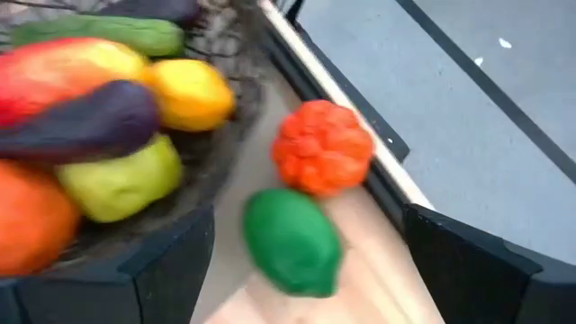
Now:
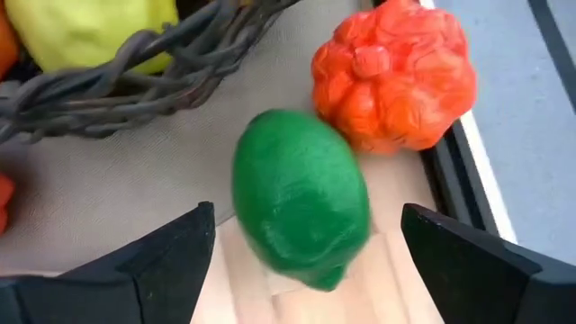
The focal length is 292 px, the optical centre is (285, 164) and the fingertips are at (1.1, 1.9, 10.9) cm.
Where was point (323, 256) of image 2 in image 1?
[319, 275]
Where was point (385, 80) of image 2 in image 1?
[318, 154]
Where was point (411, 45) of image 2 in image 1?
[326, 130]
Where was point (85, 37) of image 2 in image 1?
[126, 190]
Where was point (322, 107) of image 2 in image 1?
[287, 179]
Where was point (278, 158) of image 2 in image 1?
[272, 224]
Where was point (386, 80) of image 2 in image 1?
[318, 154]
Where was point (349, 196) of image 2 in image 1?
[323, 233]
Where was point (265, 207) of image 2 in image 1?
[271, 254]
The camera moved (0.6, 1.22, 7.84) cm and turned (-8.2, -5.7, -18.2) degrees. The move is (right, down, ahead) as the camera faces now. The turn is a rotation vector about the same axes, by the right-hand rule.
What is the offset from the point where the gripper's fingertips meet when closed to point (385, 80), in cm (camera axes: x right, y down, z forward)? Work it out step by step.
Match in image 1: (318, 154)
Lens distortion: small
With the camera's turn undone = (318, 154) rotated by (8.2, 5.7, 18.2) degrees = (356, 128)
Disparity in y = 128 − 80 = 48 px
Pixels from centre = 128 − 164 = -36 px
Depth = (focal length × move down − pixels from centre × move ahead) / disparity = (292 × 1.22 − (-36) × 7.84) / 48 = (356.24 − (-282.24)) / 48 = 638.48 / 48 = 13.3 cm
Right of the camera = (x − centre x) × depth / focal length = (385 − 285) × 13.3 / 292 = 4.6 cm
Down from the camera = (y − centre y) × depth / focal length = (80 − 164) × 13.3 / 292 = -3.8 cm
From the fingertips = (right, down, depth) − fingertips = (4.6, -3.8, 13.3) − (1.1, 1.9, 10.9) = (3.5, -5.7, 2.4) cm
Would closing now pinch that exact spot? no
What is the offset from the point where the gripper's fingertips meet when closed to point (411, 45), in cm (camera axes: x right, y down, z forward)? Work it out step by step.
Match in image 1: (326, 130)
Lens distortion: small
With the camera's turn undone = (326, 130) rotated by (8.2, 5.7, 18.2) degrees = (373, 106)
Disparity in y = 106 − 45 = 61 px
Pixels from centre = 106 − 164 = -58 px
Depth = (focal length × move down − pixels from centre × move ahead) / disparity = (292 × 1.22 − (-58) × 7.84) / 61 = (356.24 − (-454.72)) / 61 = 810.96 / 61 = 13.3 cm
Right of the camera = (x − centre x) × depth / focal length = (411 − 285) × 13.3 / 292 = 5.7 cm
Down from the camera = (y − centre y) × depth / focal length = (45 − 164) × 13.3 / 292 = -5.4 cm
From the fingertips = (right, down, depth) − fingertips = (5.7, -5.4, 13.3) − (1.1, 1.9, 10.9) = (4.6, -7.3, 2.4) cm
Would closing now pinch that exact spot? no
